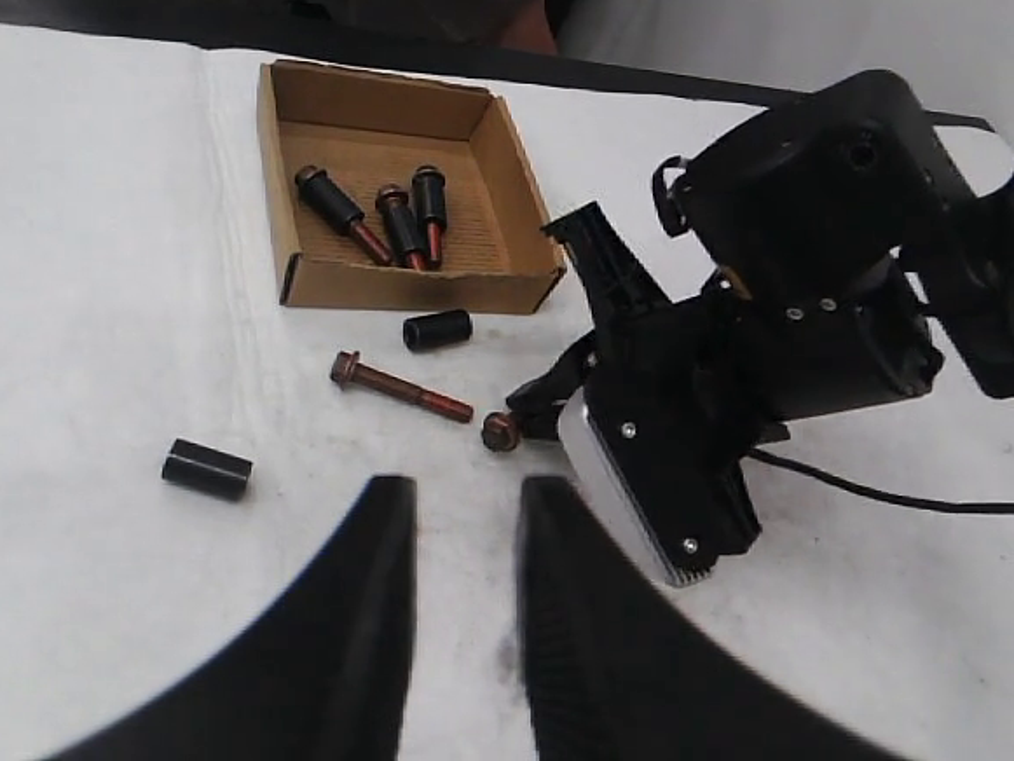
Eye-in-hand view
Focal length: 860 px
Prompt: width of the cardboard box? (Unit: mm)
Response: 156 millimeters.

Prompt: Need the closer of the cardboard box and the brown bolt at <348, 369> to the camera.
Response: The brown bolt.

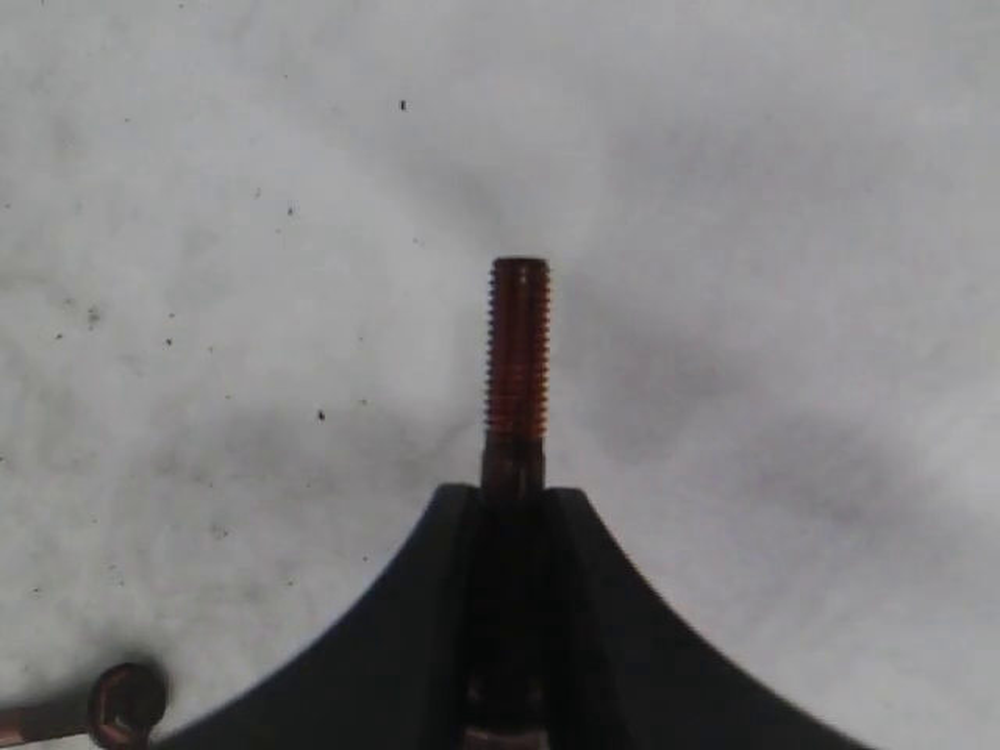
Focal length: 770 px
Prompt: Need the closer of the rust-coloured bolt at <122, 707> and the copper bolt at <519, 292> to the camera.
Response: The copper bolt.

